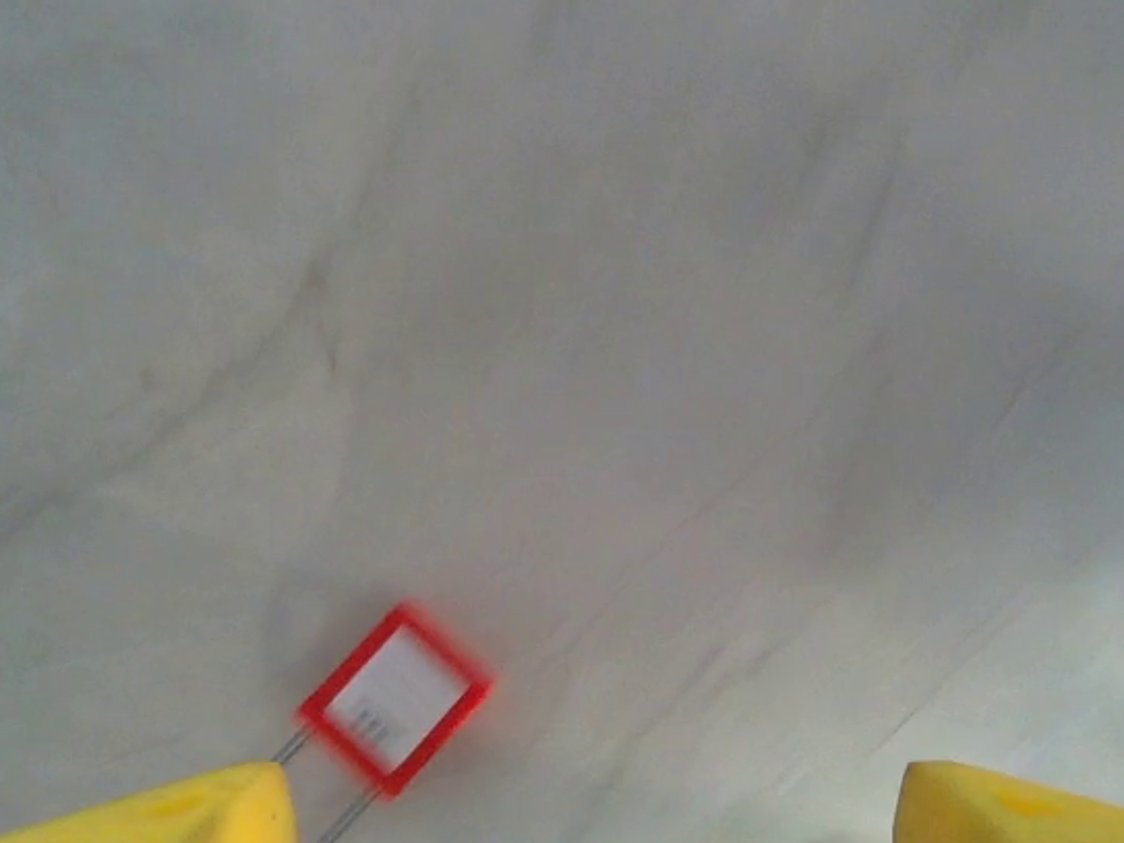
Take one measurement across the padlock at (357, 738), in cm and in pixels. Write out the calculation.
True span: about 3.8 cm
Edge pixels: (310, 694), (407, 784)
Apparent span = sqrt((407 - 310)^2 + (784 - 694)^2) = 132 px
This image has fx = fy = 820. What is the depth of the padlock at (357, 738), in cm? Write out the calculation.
Distance = focal length * true span / apparent span = 820 * 3.8 / 132 = 23.6 cm
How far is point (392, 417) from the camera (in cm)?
27.0
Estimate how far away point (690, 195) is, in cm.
29.6
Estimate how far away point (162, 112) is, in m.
0.276
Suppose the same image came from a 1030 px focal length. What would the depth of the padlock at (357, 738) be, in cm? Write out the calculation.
Distance = focal length * true span / apparent span = 1030 * 3.8 / 132 = 29.7 cm
